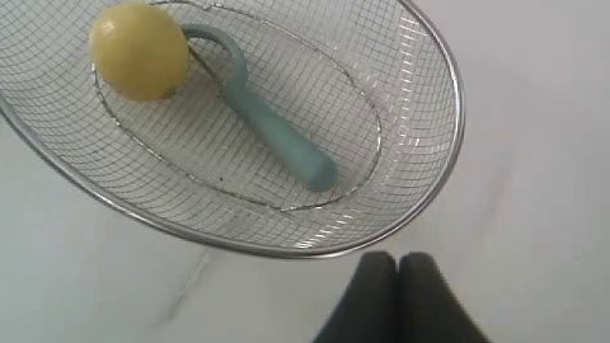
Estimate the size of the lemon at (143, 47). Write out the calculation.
True size ≈ 5.6 cm
Edges: (108, 82), (172, 19)
Apparent size = √((172 − 108)² + (82 − 19)²) = 90 px
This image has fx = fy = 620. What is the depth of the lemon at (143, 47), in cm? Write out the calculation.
Distance = focal length × true size ÷ apparent size = 620 × 5.6 ÷ 90 = 38.6 cm
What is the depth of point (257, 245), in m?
0.346
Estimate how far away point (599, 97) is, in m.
0.476
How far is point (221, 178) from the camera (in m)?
0.420
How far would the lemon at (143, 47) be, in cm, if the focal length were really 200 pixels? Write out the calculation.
Distance = focal length × true size ÷ apparent size = 200 × 5.6 ÷ 90 = 12.4 cm
